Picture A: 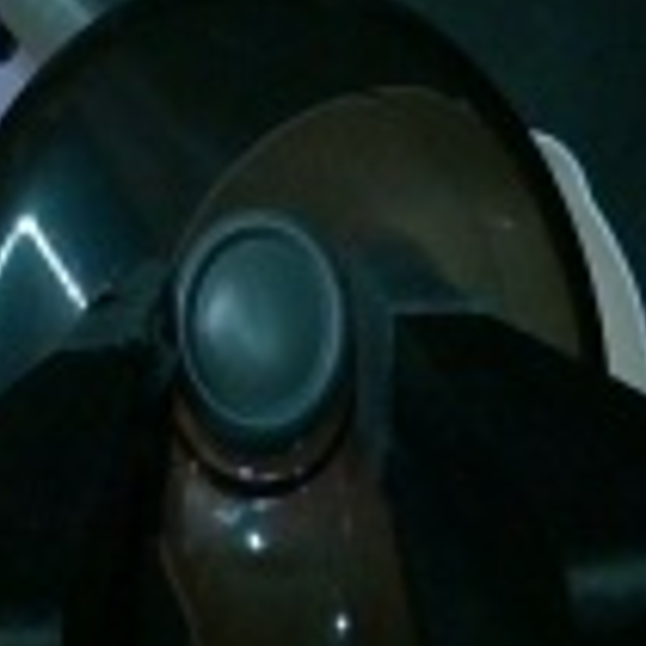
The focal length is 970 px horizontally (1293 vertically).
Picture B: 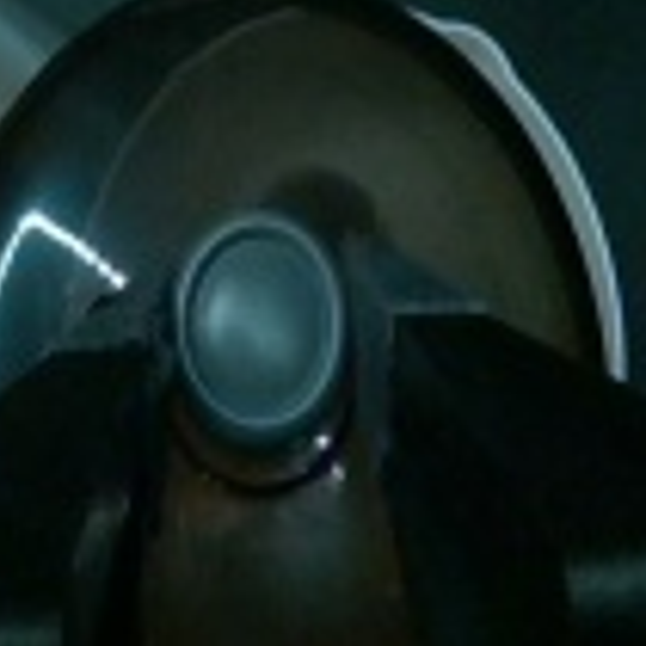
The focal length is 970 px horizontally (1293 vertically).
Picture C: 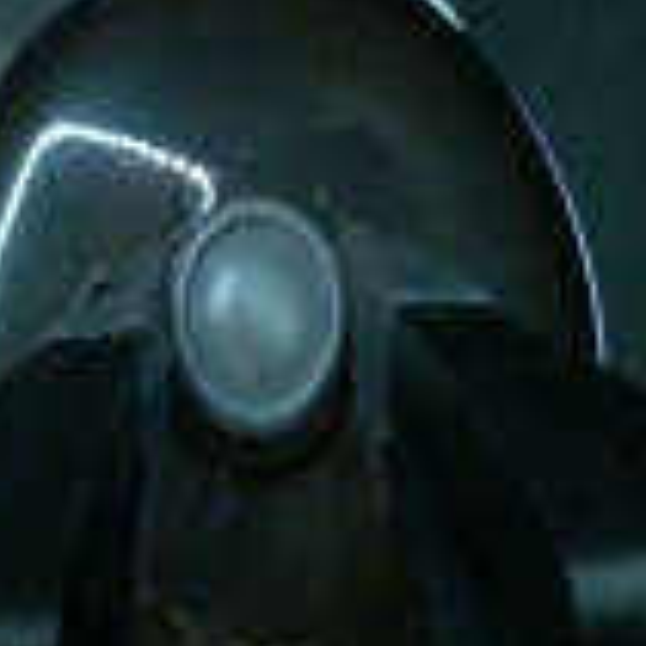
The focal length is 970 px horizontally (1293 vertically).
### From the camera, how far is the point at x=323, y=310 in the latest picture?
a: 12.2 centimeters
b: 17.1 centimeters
a

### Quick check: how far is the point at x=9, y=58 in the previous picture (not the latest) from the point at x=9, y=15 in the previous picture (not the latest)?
0.8 centimeters

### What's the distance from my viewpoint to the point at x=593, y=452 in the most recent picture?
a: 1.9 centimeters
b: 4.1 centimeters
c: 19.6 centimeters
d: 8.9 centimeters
d

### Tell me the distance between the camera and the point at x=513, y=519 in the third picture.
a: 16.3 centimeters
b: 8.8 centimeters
b

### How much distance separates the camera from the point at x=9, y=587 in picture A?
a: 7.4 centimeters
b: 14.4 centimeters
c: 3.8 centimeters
a

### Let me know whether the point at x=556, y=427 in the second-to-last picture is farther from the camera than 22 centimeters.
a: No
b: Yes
a

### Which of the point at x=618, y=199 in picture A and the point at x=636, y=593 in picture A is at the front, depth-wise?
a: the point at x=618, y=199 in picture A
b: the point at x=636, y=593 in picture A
b

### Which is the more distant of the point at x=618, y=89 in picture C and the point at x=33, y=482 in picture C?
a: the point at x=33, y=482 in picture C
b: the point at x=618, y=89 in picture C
b

